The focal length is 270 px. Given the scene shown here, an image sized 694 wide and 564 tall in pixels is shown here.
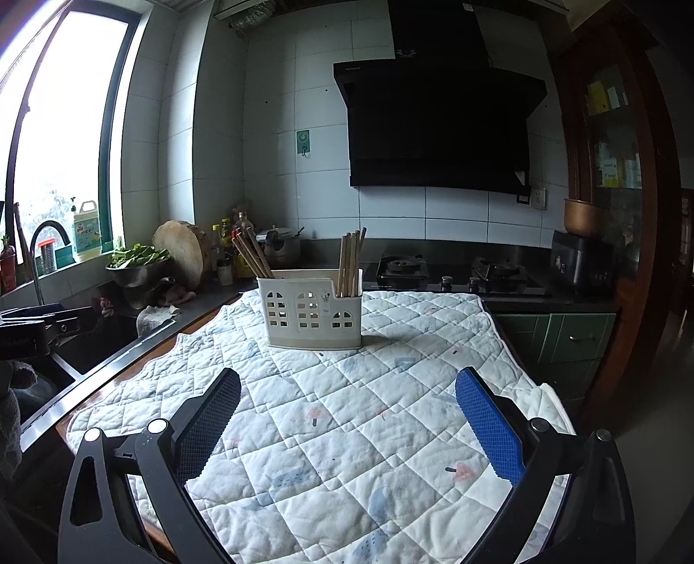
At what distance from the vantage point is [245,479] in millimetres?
229

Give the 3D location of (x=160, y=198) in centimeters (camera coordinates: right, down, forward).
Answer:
(-90.5, -47.2, 101.6)

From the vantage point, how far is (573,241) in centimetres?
76.3

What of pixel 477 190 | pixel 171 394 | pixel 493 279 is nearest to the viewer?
pixel 171 394

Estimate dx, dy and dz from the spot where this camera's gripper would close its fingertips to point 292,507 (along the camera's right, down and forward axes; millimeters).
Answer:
(-54, 174, 70)

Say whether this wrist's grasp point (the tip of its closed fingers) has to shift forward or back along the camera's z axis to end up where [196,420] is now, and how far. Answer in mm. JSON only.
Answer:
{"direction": "back", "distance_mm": 59}

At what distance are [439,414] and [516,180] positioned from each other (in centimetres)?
121.2

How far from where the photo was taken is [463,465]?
0.771 feet

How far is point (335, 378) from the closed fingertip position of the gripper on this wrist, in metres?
0.305

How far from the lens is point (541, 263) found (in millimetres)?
1142

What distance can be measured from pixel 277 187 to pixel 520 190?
1260 millimetres

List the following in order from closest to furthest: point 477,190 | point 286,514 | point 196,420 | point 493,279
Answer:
point 196,420 → point 286,514 → point 493,279 → point 477,190

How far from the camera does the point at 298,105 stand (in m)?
1.153

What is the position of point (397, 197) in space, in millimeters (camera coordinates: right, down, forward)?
(252, -482, 1235)

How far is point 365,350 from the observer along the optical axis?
0.503 metres

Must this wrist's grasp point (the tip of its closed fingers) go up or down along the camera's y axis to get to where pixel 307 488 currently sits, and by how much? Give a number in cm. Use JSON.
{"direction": "down", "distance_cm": 16.6}

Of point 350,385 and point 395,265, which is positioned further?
point 395,265

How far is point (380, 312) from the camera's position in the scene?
26.67 inches

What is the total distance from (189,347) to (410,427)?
0.470 m

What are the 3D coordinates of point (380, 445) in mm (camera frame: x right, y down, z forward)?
(42, 180, 283)

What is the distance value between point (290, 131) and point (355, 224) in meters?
0.628

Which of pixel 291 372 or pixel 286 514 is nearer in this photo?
pixel 286 514

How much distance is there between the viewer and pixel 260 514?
18.7cm

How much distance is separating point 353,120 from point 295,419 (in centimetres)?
123.1

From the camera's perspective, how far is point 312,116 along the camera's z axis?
1167 mm

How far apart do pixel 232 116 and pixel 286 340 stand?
131.9 cm
